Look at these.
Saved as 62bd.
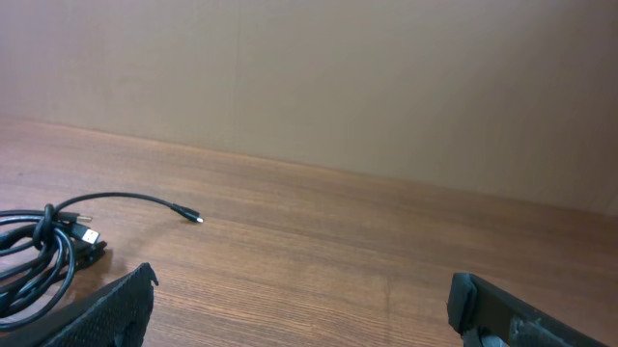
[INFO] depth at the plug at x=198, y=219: 42.5cm
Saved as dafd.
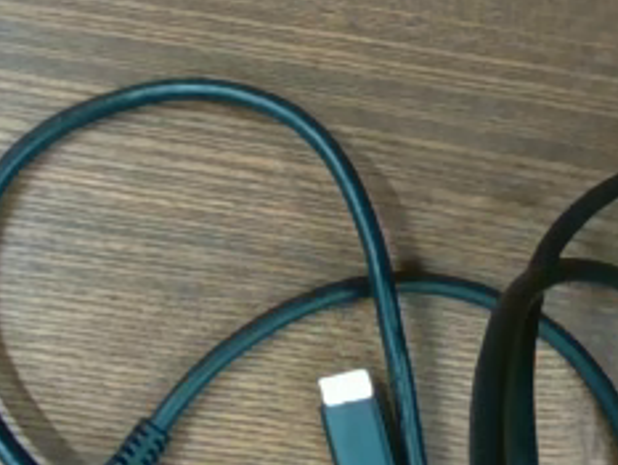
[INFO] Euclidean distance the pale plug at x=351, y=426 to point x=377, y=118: 8.0cm
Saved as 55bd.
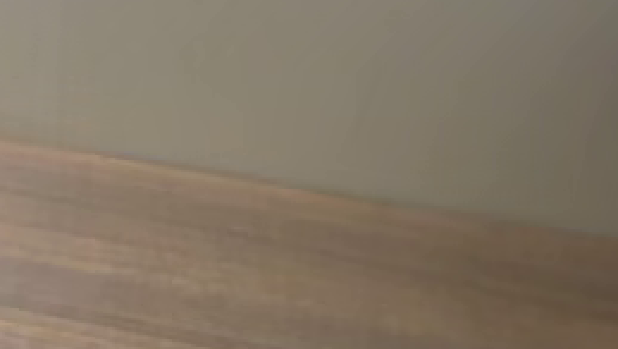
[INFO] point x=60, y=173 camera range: 59.1cm
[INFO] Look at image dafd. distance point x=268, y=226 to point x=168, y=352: 4.0cm
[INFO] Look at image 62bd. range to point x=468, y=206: 55.7cm
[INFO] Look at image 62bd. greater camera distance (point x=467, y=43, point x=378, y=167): Point x=378, y=167
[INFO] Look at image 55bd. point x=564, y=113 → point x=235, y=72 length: 25.2cm
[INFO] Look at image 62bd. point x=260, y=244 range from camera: 39.8cm
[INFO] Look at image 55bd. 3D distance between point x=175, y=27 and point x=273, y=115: 10.3cm
